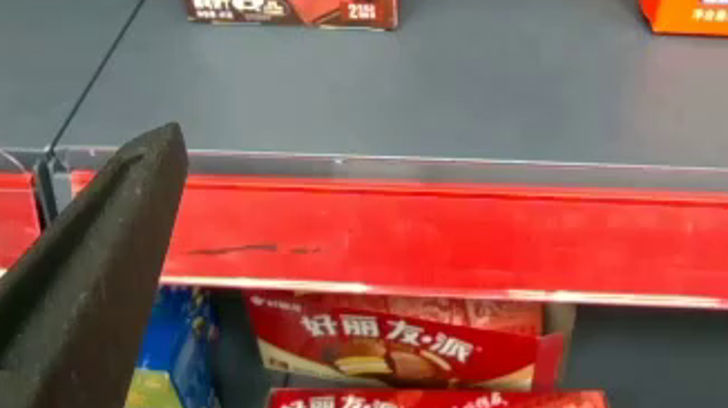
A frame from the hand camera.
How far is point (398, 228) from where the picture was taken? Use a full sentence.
The camera is separated from point (398, 228) by 24.3 centimetres.
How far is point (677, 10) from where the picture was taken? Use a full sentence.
The camera is separated from point (677, 10) by 26.8 centimetres.
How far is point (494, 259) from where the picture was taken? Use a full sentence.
The camera is separated from point (494, 259) by 24.2 centimetres.
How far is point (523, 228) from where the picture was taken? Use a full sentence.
The camera is separated from point (523, 228) by 23.5 centimetres.
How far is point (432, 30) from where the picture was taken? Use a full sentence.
The camera is separated from point (432, 30) by 28.9 centimetres.
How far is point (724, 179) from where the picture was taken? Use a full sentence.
The camera is separated from point (724, 179) by 22.5 centimetres.
